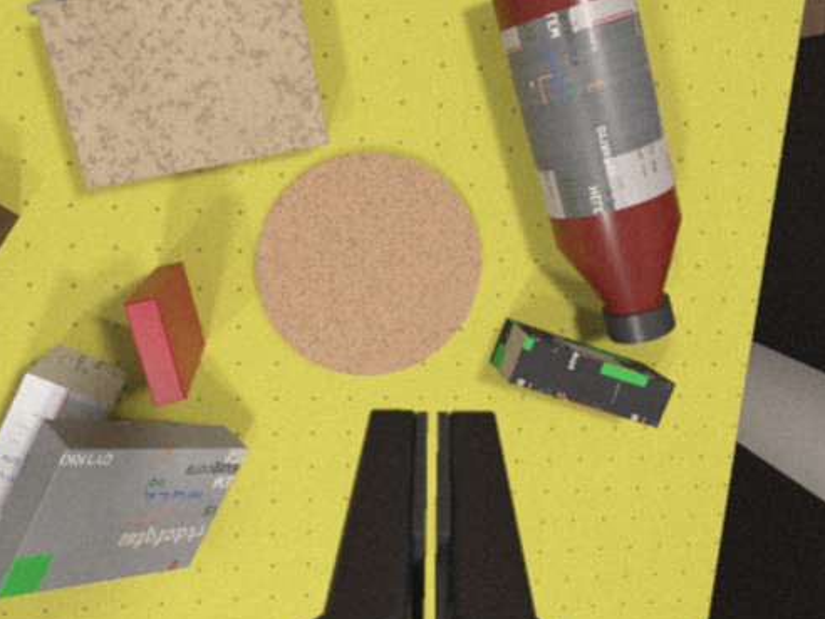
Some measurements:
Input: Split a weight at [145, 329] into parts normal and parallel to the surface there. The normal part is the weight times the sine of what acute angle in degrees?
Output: 90°
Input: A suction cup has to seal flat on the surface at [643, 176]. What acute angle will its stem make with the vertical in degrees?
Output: 9°
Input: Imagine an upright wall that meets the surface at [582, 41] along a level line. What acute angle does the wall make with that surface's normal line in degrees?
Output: 15°
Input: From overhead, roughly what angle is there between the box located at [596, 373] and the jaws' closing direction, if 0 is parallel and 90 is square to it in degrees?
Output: 20°
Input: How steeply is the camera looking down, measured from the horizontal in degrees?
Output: 73°
